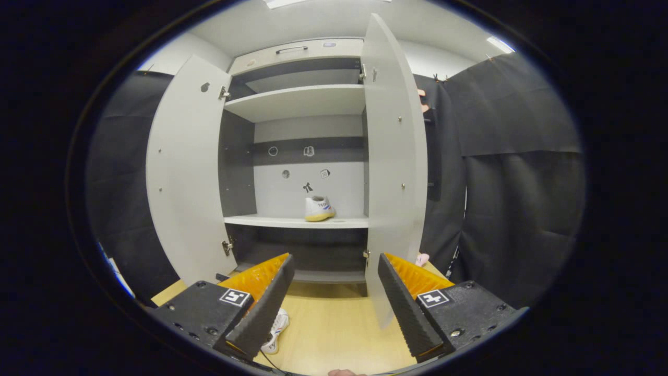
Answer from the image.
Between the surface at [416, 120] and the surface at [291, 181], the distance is 0.63 meters.
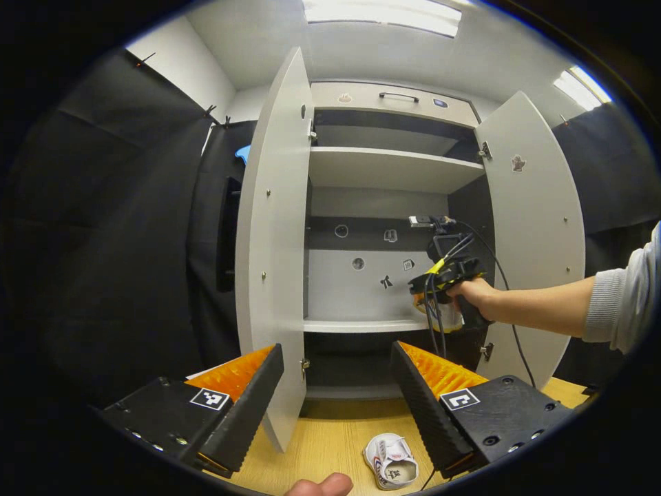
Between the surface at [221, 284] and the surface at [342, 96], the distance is 0.57 meters.
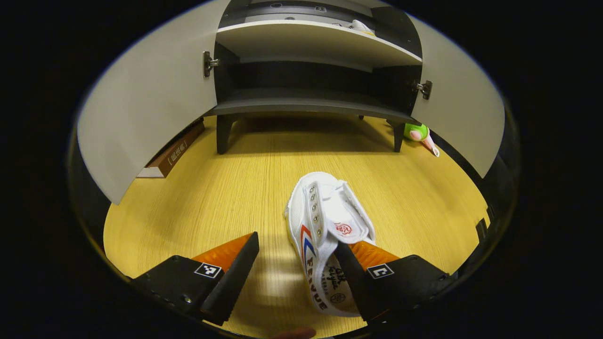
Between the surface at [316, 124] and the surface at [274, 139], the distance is 0.17 meters.
